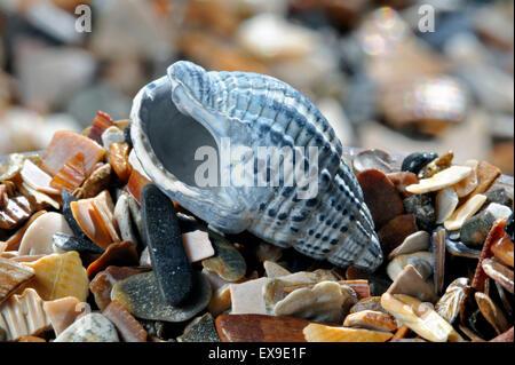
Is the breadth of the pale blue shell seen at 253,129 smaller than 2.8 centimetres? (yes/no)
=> Yes.
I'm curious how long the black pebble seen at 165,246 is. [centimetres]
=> ~1.0 centimetres.
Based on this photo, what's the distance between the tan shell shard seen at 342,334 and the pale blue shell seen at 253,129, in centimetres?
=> ~1.8 centimetres.
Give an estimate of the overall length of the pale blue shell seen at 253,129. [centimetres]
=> ~2.4 centimetres.
